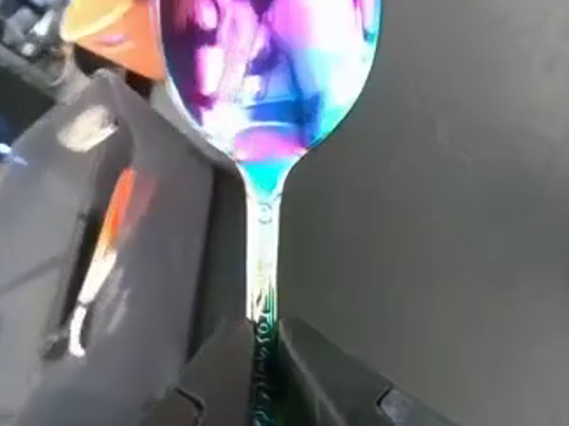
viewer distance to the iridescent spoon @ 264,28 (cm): 10.7
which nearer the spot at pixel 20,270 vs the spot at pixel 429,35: spot at pixel 429,35
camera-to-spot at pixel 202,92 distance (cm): 11.0
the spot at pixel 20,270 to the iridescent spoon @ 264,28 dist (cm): 30.9
